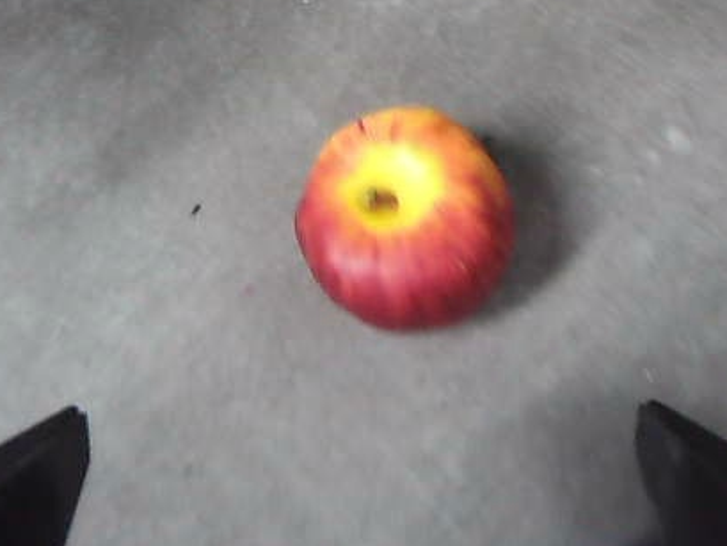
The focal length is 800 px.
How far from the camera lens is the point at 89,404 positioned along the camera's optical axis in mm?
320

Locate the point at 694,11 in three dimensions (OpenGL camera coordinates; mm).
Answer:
(126, 100, -303)

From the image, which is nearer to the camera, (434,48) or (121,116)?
(434,48)

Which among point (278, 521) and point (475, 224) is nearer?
point (475, 224)

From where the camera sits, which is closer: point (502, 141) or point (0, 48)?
point (502, 141)

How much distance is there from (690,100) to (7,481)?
270 mm

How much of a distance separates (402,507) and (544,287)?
9.3 centimetres

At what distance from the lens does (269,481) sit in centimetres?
29.6

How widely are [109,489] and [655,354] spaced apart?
0.206 metres

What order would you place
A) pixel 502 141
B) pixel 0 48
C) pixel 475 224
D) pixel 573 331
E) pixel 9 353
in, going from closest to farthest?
pixel 475 224 < pixel 573 331 < pixel 502 141 < pixel 9 353 < pixel 0 48

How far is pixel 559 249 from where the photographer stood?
292 millimetres

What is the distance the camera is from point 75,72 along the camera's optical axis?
363mm

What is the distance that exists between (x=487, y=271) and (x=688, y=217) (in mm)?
86

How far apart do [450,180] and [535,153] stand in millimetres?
75

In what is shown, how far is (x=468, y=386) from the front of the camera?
0.288 metres

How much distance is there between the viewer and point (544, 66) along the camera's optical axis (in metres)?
0.311

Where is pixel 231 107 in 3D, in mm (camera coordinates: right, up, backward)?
(-56, 71, -339)

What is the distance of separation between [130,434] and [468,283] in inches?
5.92

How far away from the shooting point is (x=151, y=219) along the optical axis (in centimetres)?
33.4

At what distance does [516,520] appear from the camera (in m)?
0.273

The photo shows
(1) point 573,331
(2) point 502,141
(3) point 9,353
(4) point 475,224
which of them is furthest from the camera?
(3) point 9,353

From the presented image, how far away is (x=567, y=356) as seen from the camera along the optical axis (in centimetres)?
28.2

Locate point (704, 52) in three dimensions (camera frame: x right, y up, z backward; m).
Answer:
(0.127, 0.082, -0.298)
